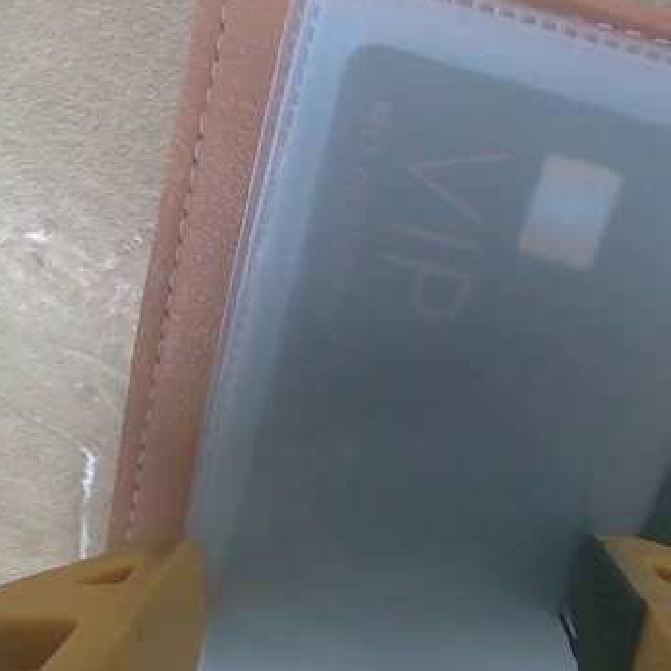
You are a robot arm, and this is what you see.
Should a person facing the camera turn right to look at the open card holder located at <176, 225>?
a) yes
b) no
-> a) yes
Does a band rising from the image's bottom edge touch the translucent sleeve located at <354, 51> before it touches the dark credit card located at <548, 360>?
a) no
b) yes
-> a) no
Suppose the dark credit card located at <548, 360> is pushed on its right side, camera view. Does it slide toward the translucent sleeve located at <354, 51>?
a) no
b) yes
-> b) yes
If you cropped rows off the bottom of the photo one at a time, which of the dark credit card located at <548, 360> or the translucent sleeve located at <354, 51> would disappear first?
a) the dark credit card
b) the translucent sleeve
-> a) the dark credit card
